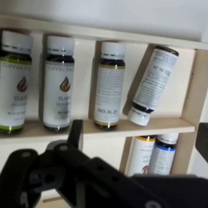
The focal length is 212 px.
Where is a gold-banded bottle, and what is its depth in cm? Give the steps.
Pixel: (109, 92)
Edges: (105, 127), (114, 42)
Span in pixels = sqrt((114 - 105)^2 + (127 - 42)^2) = 85 px
Real span: about 7.6 cm
Depth = focal length * real span / span in pixels = 212 * 7.6 / 85 = 19.0 cm
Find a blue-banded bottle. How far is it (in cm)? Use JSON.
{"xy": [163, 156], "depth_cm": 23.4}
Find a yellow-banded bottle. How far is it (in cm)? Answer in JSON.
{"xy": [142, 153], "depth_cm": 22.1}
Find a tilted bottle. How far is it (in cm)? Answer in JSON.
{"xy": [155, 79], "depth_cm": 20.2}
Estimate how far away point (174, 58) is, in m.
0.202
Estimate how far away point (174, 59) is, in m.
0.202
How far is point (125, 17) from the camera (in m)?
0.199
